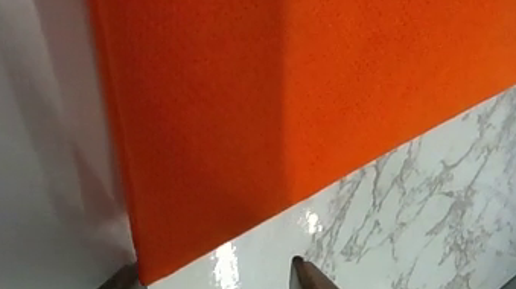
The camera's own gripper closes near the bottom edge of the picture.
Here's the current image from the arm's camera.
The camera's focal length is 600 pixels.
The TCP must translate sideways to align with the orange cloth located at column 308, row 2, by 2.2 centimetres to the right.
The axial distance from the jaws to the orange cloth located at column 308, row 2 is 3.9 centimetres.
